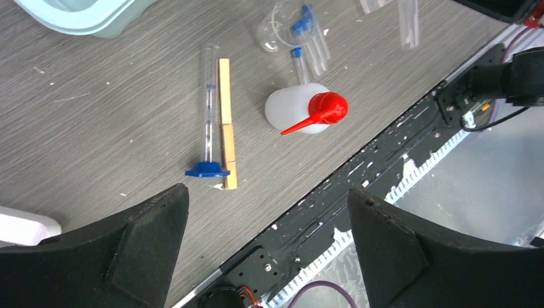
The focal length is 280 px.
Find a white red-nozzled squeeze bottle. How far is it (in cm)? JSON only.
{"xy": [305, 107], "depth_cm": 30.3}
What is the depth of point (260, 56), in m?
0.387
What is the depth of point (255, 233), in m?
0.424
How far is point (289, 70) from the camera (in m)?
0.406
